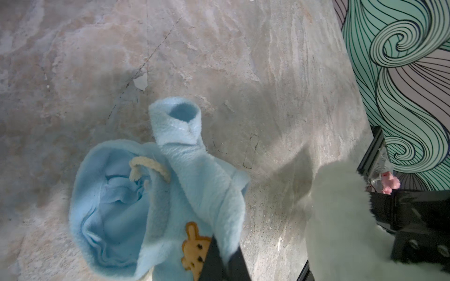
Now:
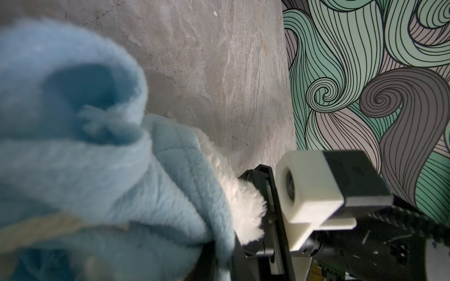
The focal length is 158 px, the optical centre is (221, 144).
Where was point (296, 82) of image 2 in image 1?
[353, 40]
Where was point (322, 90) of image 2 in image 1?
[393, 38]
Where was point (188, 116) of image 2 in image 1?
[242, 101]
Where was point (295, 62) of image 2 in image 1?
[348, 19]
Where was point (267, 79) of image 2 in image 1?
[315, 48]
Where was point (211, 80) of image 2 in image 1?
[258, 63]
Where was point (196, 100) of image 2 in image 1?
[247, 86]
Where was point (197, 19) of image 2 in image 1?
[236, 11]
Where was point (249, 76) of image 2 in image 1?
[295, 49]
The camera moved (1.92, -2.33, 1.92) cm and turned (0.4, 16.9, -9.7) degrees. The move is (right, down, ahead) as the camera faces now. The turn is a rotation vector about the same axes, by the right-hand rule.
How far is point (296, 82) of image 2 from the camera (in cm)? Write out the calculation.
Match in image 1: (353, 40)
Lens distortion: small, but non-square pixels can throw off triangulation
Estimated depth ≈ 58.9 cm
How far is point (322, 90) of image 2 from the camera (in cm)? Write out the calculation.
Match in image 1: (393, 38)
Lens distortion: small, but non-square pixels can throw off triangulation
Estimated depth ≈ 55.1 cm
